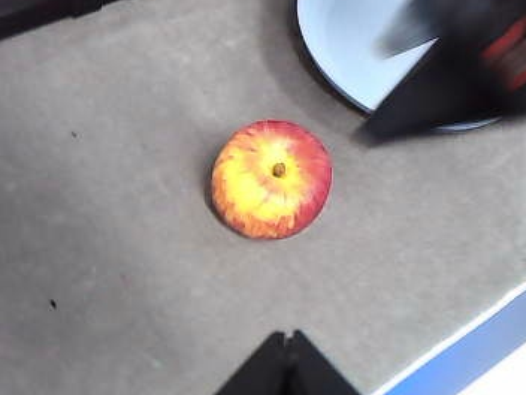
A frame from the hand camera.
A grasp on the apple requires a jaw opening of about 0.076 m.
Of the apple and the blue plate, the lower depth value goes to the apple.
